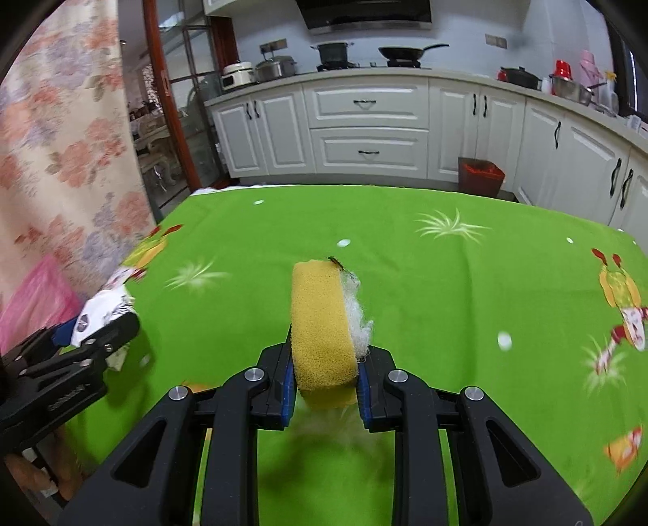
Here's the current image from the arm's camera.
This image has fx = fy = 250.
[request] Is the distance from the camera to the yellow sponge at [321, 327] smaller than the distance from the camera to the surface at [468, 440]?
Options: Yes | No
[reply] No
[request] For the surface at [504, 170] and the surface at [294, 446], which is farther from the camera?
Options: the surface at [294, 446] | the surface at [504, 170]
[reply] the surface at [504, 170]
[request] Which of the red liner at [480, 176] and the surface at [232, 191] is at the front, depth-wise?
Options: the red liner at [480, 176] | the surface at [232, 191]
[reply] the surface at [232, 191]
[request] Checking: how far is the surface at [227, 115] from my camera right now?
Options: 147.9 cm | 212.2 cm
[reply] 147.9 cm
